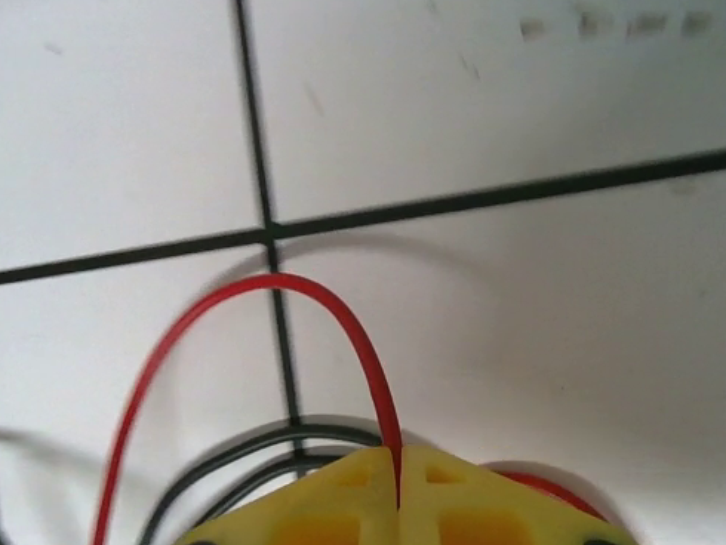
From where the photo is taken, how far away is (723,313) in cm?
10.4

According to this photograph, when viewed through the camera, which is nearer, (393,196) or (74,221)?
(393,196)

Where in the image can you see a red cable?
[280, 285]

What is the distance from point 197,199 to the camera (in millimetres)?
141

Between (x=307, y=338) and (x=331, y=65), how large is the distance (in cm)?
6.1

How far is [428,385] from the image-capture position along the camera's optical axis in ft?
0.407

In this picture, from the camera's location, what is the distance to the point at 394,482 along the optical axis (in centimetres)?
7.8

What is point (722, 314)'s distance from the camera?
4.11 inches

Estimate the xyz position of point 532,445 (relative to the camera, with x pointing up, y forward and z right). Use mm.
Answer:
(-35, 117, 34)

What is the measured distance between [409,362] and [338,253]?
28 mm

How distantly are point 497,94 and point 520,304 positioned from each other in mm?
43

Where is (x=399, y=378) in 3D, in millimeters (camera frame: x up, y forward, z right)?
(-23, 126, 8)

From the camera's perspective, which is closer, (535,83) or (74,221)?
(535,83)

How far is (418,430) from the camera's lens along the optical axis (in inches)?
4.94

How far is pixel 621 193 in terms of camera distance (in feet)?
0.358

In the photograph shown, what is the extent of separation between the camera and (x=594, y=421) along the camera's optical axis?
11.3cm

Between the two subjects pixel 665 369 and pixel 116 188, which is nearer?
pixel 665 369

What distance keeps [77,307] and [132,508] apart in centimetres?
5.4
